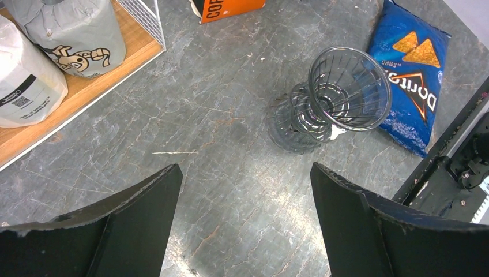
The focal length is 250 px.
Should the hand be moved left or right to match up with the grey pack? left
How far does the TCP still need to travel forward to reach the level of the grey pack (inches)? 7.6
